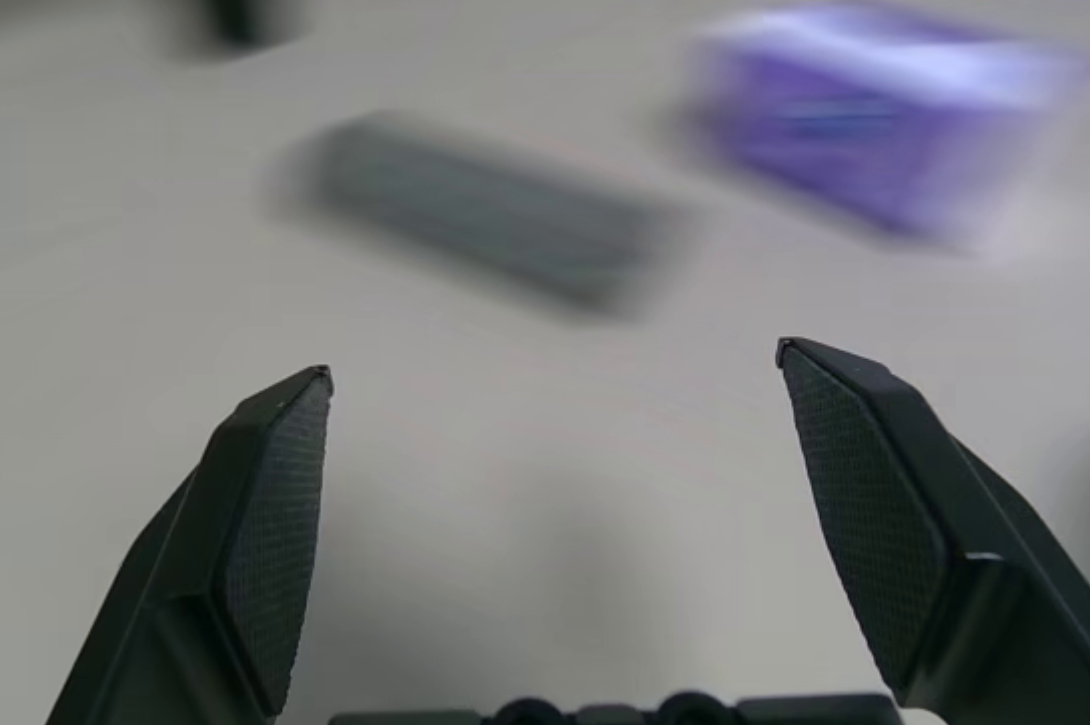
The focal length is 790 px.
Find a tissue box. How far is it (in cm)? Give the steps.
Pixel: (892, 111)
Edge pixels: (850, 209), (902, 9)
Size in the image = √((902 − 850)² + (209 − 9)²) = 207 px
Real size ≈ 9.2 cm
Depth = focal length × real size ÷ size in the image = 790 × 9.2 ÷ 207 = 35.1 cm
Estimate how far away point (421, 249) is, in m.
0.331
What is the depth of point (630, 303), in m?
0.308
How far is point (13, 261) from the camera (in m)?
0.316
